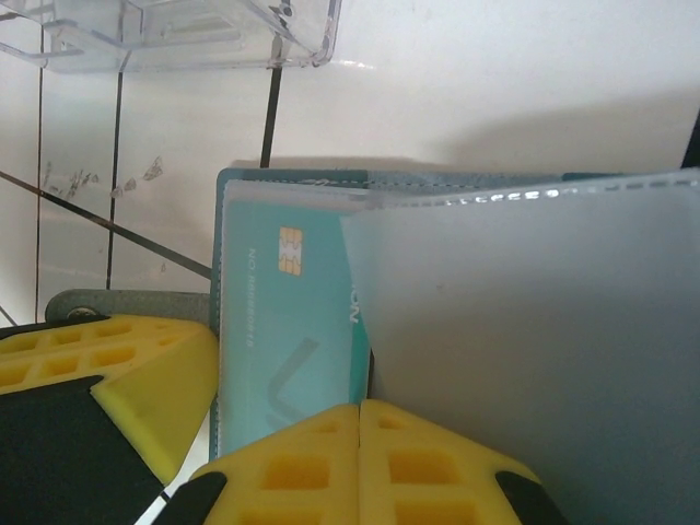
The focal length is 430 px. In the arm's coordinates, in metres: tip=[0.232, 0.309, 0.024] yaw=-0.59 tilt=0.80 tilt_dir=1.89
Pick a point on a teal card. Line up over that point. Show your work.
Teal card: pixel (290, 329)
Going straight down, the gripper lands at: (393, 410)
Error right in the picture ≈ -0.020 m
Error up in the picture ≈ 0.019 m
Picture right, in the arm's axes = (cos(yaw), sin(yaw)) = (cos(-0.59), sin(-0.59)) = (0.831, -0.556)
Picture up, in the arm's axes = (-sin(yaw), cos(yaw)) = (0.556, 0.831)
Move = error right · picture right + error up · picture up = -0.020 · (0.831, -0.556) + 0.019 · (0.556, 0.831) = (-0.006, 0.027) m
New position = tip + move = (0.232, 0.309) + (-0.006, 0.027) = (0.226, 0.336) m
Distance to move = √((-0.006)² + 0.027²) = 0.028 m
Lined up before moving (within 0.02 m)? 0.028 ≥ 0.02, so no
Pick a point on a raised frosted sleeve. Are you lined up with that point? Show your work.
Raised frosted sleeve: pixel (525, 350)
Going straight down, the gripper lands at: (393, 410)
Error right in the picture ≈ 0.035 m
Error up in the picture ≈ 0.020 m
Picture right, in the arm's axes = (cos(yaw), sin(yaw)) = (cos(-0.59), sin(-0.59)) = (0.831, -0.556)
Picture up, in the arm's axes = (-sin(yaw), cos(yaw)) = (0.556, 0.831)
Move = error right · picture right + error up · picture up = 0.035 · (0.831, -0.556) + 0.020 · (0.556, 0.831) = (0.040, -0.003) m
New position = tip + move = (0.232, 0.309) + (0.040, -0.003) = (0.272, 0.306) m
Distance to move = √(0.040² + (-0.003)²) = 0.040 m
Lined up (within 0.02 m)? 0.040 ≥ 0.02, so no
